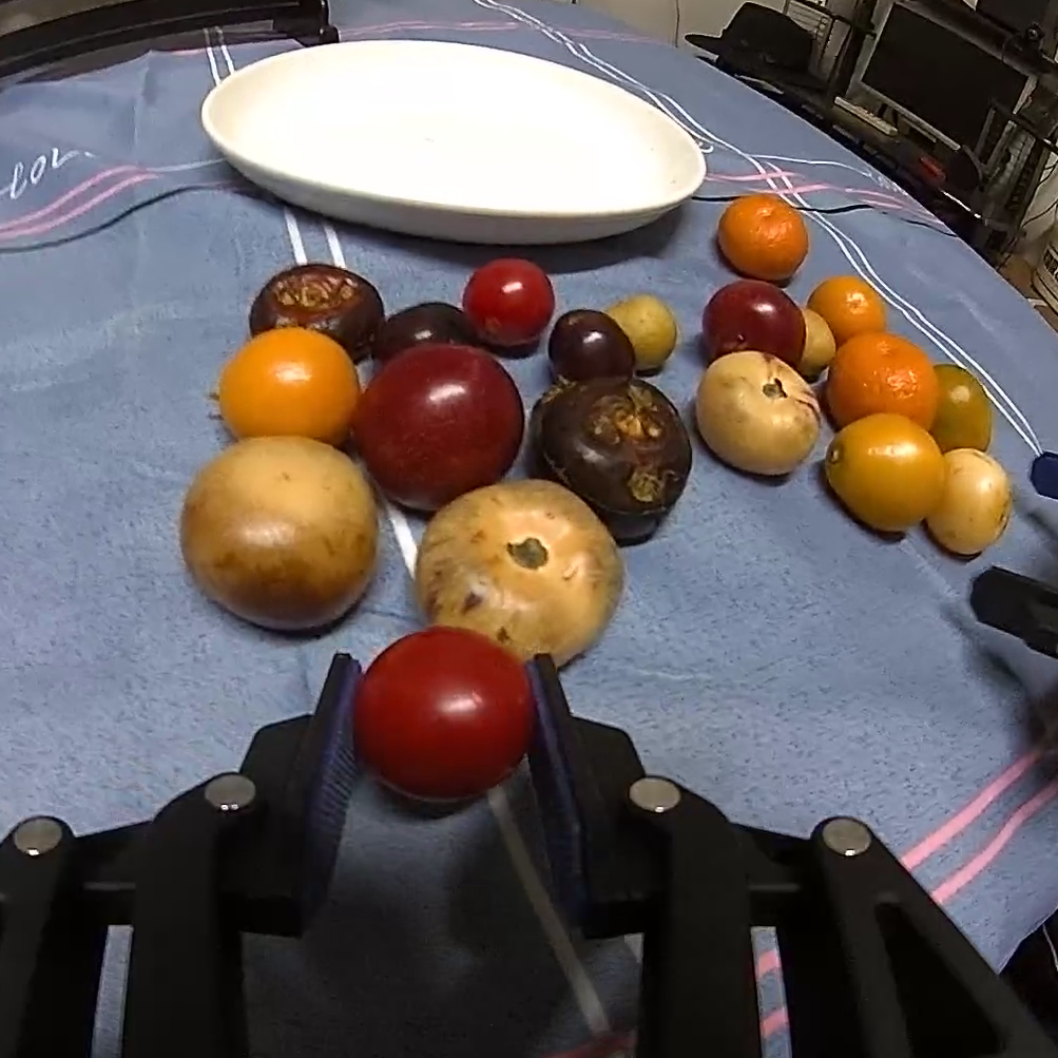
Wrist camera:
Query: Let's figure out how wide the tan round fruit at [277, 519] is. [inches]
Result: Approx. 1.7 inches.
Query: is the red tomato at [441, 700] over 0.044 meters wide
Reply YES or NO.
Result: NO.
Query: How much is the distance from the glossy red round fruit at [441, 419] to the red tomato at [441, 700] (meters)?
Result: Approx. 0.071 meters.
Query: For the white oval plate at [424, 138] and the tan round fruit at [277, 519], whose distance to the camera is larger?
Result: The white oval plate.
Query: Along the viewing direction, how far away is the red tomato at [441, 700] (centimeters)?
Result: Approx. 9.8 centimeters.
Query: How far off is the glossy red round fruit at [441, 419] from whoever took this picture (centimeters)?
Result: Approx. 14.8 centimeters.
